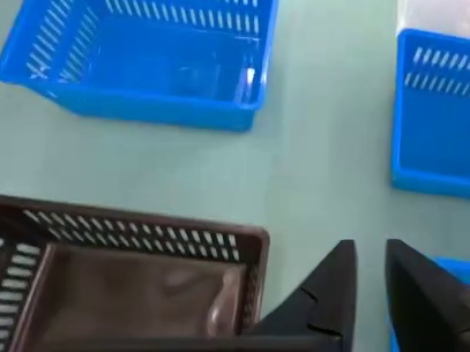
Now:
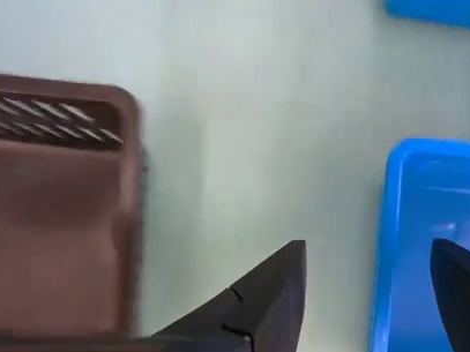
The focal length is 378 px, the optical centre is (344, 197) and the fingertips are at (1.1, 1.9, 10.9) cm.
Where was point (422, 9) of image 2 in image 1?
[413, 186]
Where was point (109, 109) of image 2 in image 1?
[255, 239]
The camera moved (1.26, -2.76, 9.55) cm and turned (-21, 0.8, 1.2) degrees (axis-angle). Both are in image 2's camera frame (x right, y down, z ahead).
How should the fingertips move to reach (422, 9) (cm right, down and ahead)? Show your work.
In image 1: (413, 186)
Lens distortion: small
Without the rotation = (413, 186) rotated by (21, -0.8, -1.2) degrees = (411, 38)
Parallax in y = 38 − 9 = 29 px
Pixels from centre = 38 − 197 = -159 px
Depth = (focal length × move down − pixels from centre × move ahead) ÷ parallax = (378 × (-2.76) − (-159) × 9.55) ÷ 29 = (-1043.28 − (-1518.45)) ÷ 29 = 475.17 ÷ 29 = 16.4 cm
Right of the camera = (x − centre x) × depth ÷ focal length = (422 − 344) × 16.4 ÷ 378 = 3.4 cm
Down from the camera = (y − centre y) × depth ÷ focal length = (9 − 197) × 16.4 ÷ 378 = -8.2 cm
From the fingertips = (right, down, depth) − fingertips = (3.4, -8.2, 16.4) − (1.1, 1.9, 10.9) = (2.3, -10.1, 5.5) cm
Is that point where the fingertips would close? no
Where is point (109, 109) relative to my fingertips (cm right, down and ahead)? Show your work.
In image 1: (255, 239)
Lens distortion: small
Without the rotation = (255, 239) rotated by (21, -0.8, -1.2) degrees = (246, 100)
Parallax in x = 246 − 109 = 137 px
Pixels from centre = 246 − 344 = -98 px
Depth = (focal length × move right − pixels from centre × move ahead) ÷ parallax = (378 × 1.26 − (-98) × 9.55) ÷ 137 = (476.28 − (-935.9)) ÷ 137 = 1412.18 ÷ 137 = 10.3 cm
Right of the camera = (x − centre x) × depth ÷ focal length = (109 − 344) × 10.3 ÷ 378 = -6.4 cm
Down from the camera = (y − centre y) × depth ÷ focal length = (109 − 197) × 10.3 ÷ 378 = -2.4 cm
From the fingertips = (right, down, depth) − fingertips = (-6.4, -2.4, 10.3) − (1.1, 1.9, 10.9) = (-7.5, -4.3, -0.6) cm
Is that point where the fingertips would close? no
